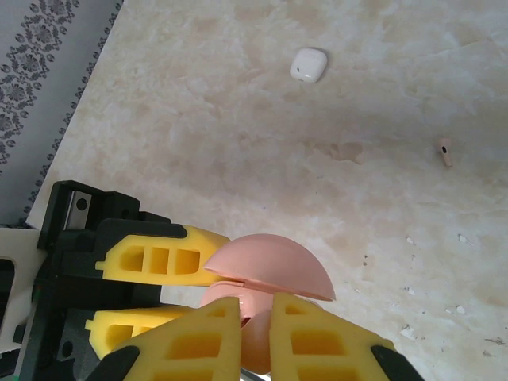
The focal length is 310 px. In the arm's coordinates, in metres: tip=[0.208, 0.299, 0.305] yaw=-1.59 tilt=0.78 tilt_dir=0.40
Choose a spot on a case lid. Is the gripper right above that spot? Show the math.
Case lid: pixel (274, 262)
Going straight down, the gripper lands at: (349, 283)
Offset right in the picture ~ 0.003 m
Offset up in the picture ~ 0.015 m
Picture right, in the arm's axes = (cos(yaw), sin(yaw)) = (cos(-1.59), sin(-1.59)) = (-0.019, -1.000)
Picture up, in the arm's axes = (-sin(yaw), cos(yaw)) = (1.000, -0.019)
Move = offset right * picture right + offset up * picture up = 0.003 * (-0.019, -1.000) + 0.015 * (1.000, -0.019) = (0.015, -0.003) m
New position = tip + move = (0.208, 0.299) + (0.015, -0.003) = (0.223, 0.296) m
Length of the move = sqrt(0.015**2 + (-0.003)**2) = 0.015 m
Lined up (within 0.02 m)? 0.015 < 0.02, so yes
